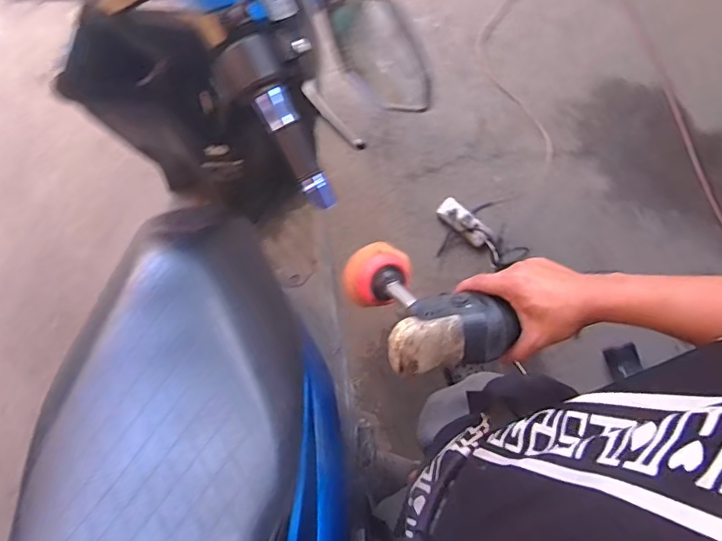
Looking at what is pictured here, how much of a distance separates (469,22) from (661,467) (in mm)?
1645

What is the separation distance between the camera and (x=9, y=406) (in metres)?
1.373

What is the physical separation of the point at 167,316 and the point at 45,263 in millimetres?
1047

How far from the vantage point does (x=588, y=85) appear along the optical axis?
60.73 inches

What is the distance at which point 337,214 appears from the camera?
1356 mm

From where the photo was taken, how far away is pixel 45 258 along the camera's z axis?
145.8 cm

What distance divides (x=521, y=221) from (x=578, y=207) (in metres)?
0.176

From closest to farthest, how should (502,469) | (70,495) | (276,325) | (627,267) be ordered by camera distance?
(502,469), (70,495), (276,325), (627,267)

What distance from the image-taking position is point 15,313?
143.1cm

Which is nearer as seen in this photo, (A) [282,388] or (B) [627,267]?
(A) [282,388]

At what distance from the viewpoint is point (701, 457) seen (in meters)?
0.240

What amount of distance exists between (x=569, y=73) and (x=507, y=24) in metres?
0.246

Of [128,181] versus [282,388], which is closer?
[282,388]

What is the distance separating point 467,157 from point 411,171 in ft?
0.555

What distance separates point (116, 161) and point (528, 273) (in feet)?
4.565

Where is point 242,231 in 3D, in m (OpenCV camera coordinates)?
(-0.180, -0.060, 0.775)

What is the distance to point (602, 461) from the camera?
0.302 m

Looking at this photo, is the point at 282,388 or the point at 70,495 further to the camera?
the point at 282,388

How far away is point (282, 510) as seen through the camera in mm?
540

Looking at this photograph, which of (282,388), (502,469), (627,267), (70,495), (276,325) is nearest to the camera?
(502,469)

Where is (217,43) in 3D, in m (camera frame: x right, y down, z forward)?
(-0.159, -0.252, 0.566)

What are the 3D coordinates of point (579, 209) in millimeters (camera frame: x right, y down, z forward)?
(626, -175, 1464)

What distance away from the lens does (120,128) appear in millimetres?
940
